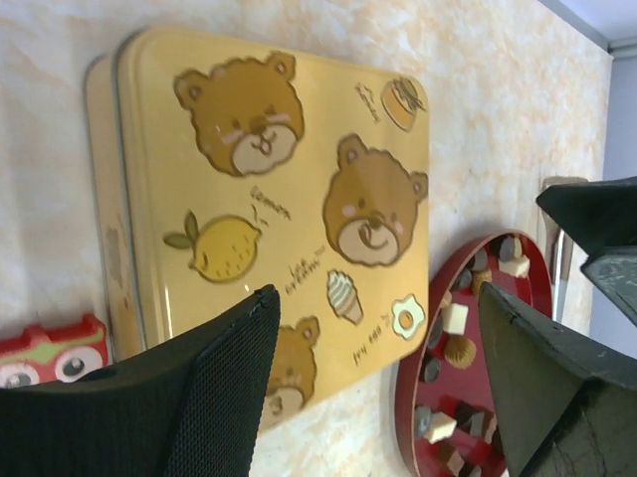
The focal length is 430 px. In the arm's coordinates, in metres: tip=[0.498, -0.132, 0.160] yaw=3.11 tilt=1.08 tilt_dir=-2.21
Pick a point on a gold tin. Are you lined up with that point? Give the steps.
Gold tin: at (259, 141)
Spot straight below the gripper: (262, 273)
Offset right in the picture ≈ -0.003 m
Offset up in the picture ≈ 0.060 m
Picture right, in the arm's axes = (cos(yaw), sin(yaw)) = (cos(3.11), sin(3.11)) = (-1.000, 0.032)
Picture up, in the arm's axes = (-sin(yaw), cos(yaw)) = (-0.032, -1.000)
Move = offset right · picture right + offset up · picture up = -0.003 · (-1.000, 0.032) + 0.060 · (-0.032, -1.000) = (0.001, -0.060) m
Target = tip + move = (0.498, -0.132) + (0.001, -0.060) = (0.499, -0.192) m
Length of the move = √(0.001² + (-0.060)²) = 0.060 m
Lined up (within 0.02 m)? 0.060 ≥ 0.02, so no
